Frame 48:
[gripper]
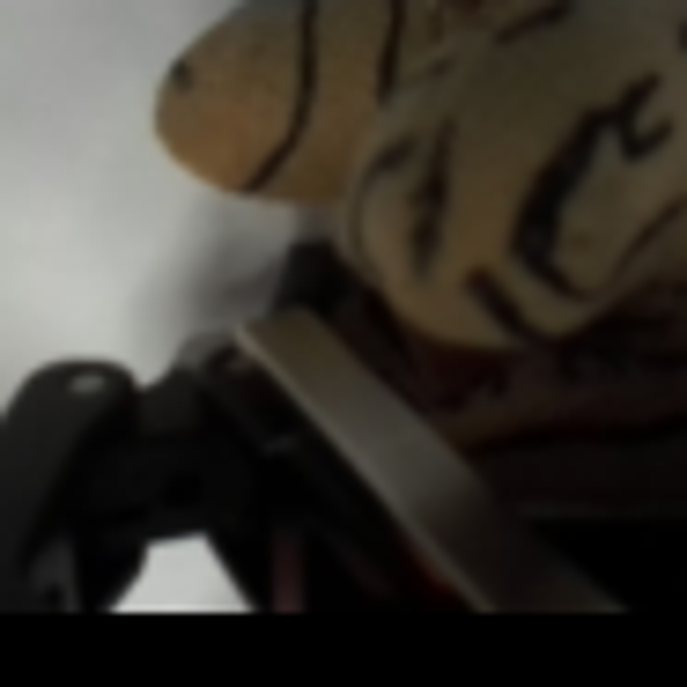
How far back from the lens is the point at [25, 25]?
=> 13.6 cm.
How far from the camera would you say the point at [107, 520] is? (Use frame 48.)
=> 10.6 cm.
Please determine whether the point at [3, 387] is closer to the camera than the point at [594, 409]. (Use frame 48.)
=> No.
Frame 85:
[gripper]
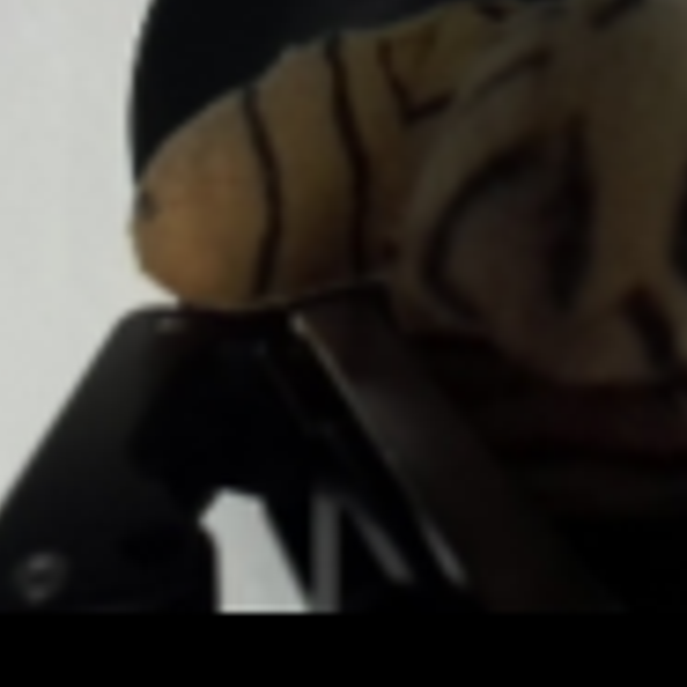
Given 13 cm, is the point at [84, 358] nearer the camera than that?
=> No.
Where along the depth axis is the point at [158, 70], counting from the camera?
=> 22.2 cm.
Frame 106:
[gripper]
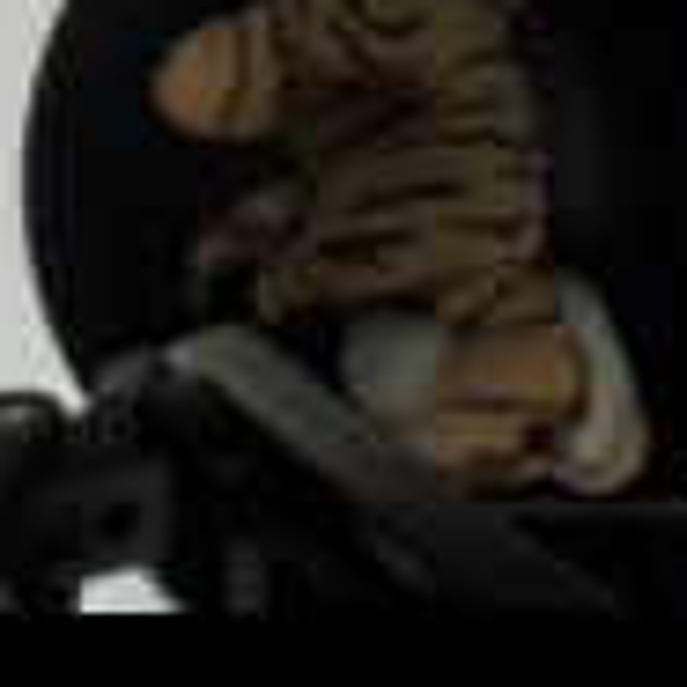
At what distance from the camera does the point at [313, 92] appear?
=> 21.0 cm.
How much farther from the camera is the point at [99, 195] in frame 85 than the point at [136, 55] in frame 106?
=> 9.5 cm.
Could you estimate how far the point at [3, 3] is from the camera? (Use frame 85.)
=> 27.1 cm.
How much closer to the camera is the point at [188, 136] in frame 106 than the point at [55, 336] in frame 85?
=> 8.9 cm.
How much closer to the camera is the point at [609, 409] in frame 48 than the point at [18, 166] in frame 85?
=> 18.6 cm.
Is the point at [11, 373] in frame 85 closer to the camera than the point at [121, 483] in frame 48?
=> No.
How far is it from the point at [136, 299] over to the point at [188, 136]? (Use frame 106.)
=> 4.4 cm.
